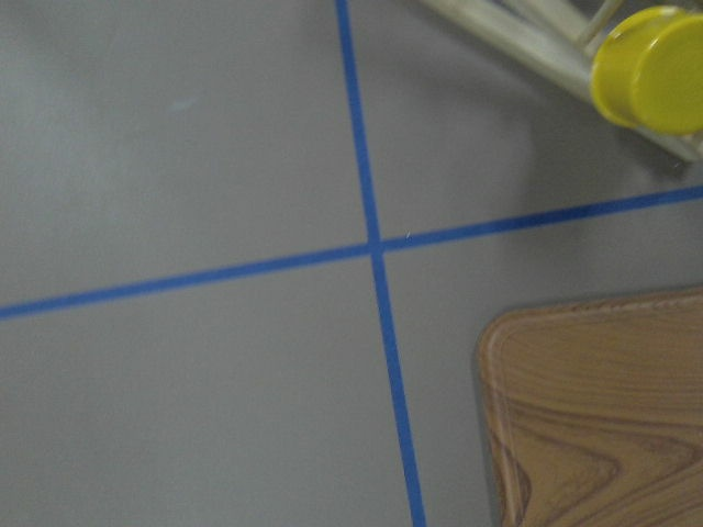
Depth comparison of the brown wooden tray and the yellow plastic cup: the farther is the brown wooden tray.
